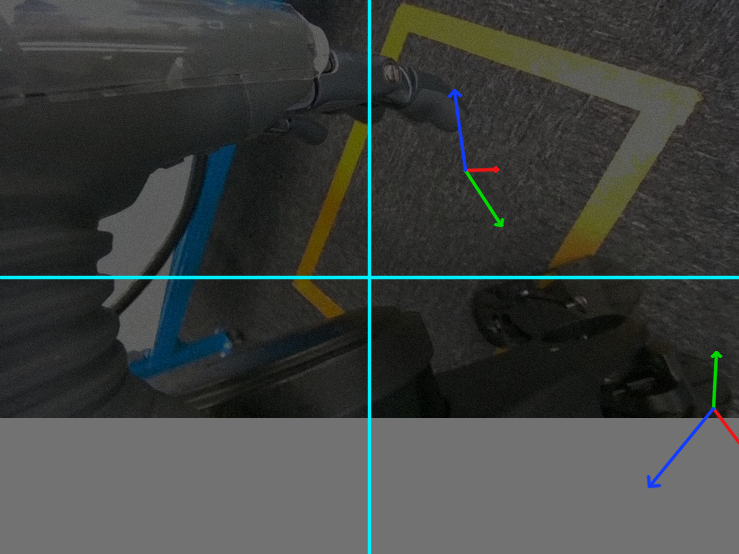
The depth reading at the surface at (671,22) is 51.3 cm.
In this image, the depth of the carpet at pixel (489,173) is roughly 66.6 cm.
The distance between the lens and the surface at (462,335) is 70.1 cm.
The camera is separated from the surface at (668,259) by 52.3 cm.
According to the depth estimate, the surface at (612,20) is 55.3 cm from the camera.
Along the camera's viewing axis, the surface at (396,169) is 77.9 cm out.
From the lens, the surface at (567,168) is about 59.3 cm away.
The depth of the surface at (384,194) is 79.7 cm.
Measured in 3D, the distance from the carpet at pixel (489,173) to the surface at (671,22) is 32.1 cm.
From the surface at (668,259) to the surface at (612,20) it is 35.8 cm.
